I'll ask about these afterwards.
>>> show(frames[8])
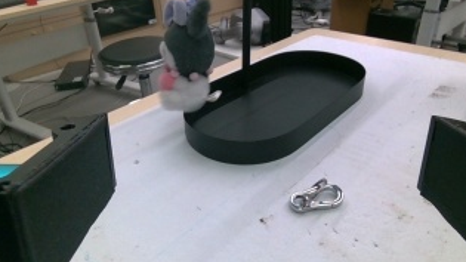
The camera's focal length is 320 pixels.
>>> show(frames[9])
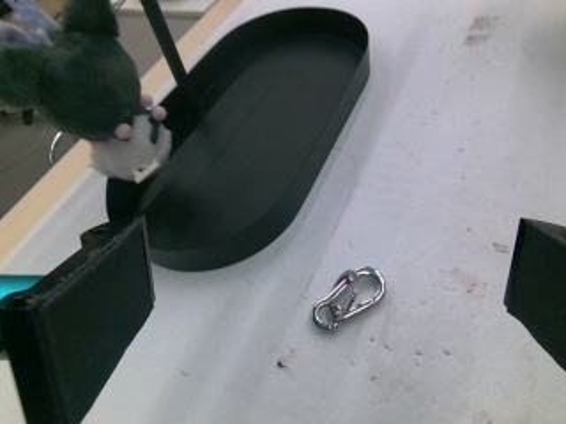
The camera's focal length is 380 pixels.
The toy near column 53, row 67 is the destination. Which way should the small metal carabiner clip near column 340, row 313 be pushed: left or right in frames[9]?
left
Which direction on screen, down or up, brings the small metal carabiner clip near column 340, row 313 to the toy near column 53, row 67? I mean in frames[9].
up
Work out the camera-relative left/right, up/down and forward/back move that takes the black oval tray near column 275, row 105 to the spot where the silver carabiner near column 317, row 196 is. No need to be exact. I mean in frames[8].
right 17 millimetres, then down 83 millimetres, then back 151 millimetres
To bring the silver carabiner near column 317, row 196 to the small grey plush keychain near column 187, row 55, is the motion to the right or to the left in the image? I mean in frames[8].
left
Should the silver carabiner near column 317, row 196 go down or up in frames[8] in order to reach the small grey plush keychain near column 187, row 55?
up
